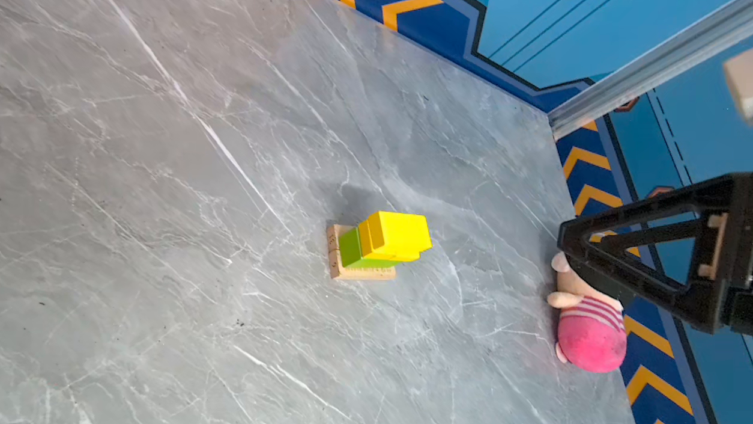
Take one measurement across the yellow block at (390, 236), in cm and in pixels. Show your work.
Real size ≈ 6.8 cm
Edges: (360, 234), (430, 239)
Size in the image = √((430 − 360)² + (239 − 234)²) = 70 px
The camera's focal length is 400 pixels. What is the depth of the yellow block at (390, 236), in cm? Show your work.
Distance from the camera = focal length × real size ÷ size in the image = 400 × 6.8 ÷ 70 = 38.9 cm
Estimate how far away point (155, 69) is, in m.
0.363
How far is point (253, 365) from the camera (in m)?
0.330
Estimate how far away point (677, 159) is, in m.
0.703
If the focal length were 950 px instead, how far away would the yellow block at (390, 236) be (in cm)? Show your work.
Distance from the camera = focal length × real size ÷ size in the image = 950 × 6.8 ÷ 70 = 92.3 cm
